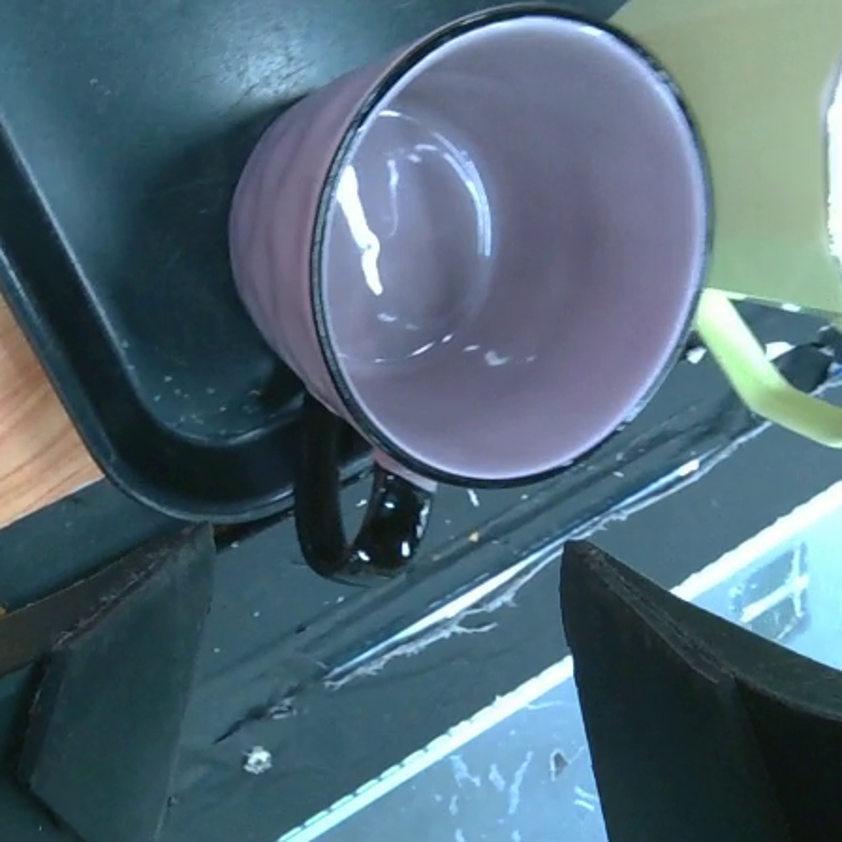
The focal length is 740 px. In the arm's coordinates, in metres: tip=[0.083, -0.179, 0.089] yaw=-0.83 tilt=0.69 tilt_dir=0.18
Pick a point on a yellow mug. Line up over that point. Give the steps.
Yellow mug: at (833, 111)
Spot straight below the gripper: (361, 527)
Gap right in the picture ≈ 0.067 m
Gap up in the picture ≈ 0.082 m
Picture right, in the arm's axes = (cos(yaw), sin(yaw)) = (cos(-0.83), sin(-0.83)) = (0.675, -0.738)
Picture up, in the arm's axes = (-sin(yaw), cos(yaw)) = (0.738, 0.675)
Move = gap right × picture right + gap up × picture up = 0.067 × (0.675, -0.738) + 0.082 × (0.738, 0.675) = (0.106, 0.006) m
Target = tip + move = (0.083, -0.179) + (0.106, 0.006) = (0.189, -0.173) m
Length of the move = √(0.106² + 0.006²) = 0.106 m
Lined up before the move (within 0.02 m)? 0.106 ≥ 0.02, so no
